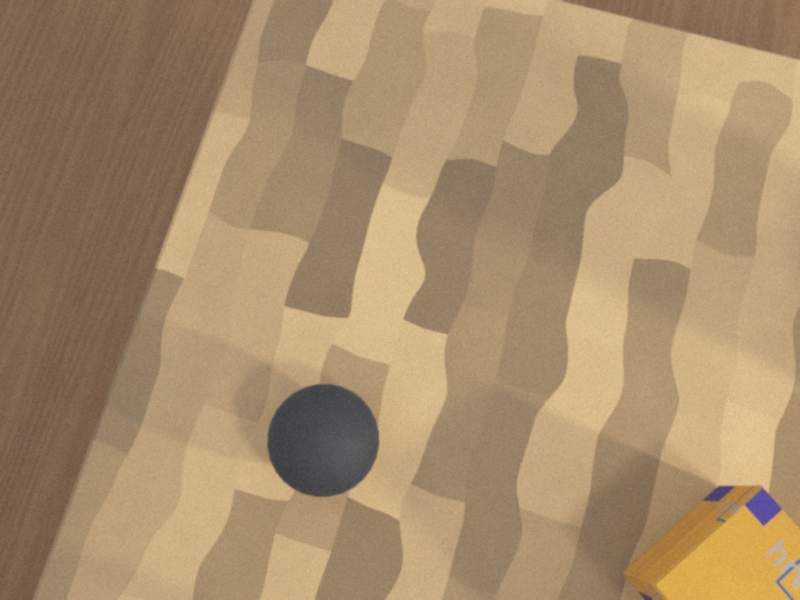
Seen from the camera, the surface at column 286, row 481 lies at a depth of 275 mm.
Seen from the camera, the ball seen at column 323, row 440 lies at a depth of 265 mm.
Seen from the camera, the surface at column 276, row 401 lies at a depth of 308 mm.
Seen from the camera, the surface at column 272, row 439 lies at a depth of 274 mm.
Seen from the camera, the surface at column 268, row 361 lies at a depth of 312 mm.
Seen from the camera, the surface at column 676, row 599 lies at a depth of 255 mm.
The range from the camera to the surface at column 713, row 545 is 259 mm.
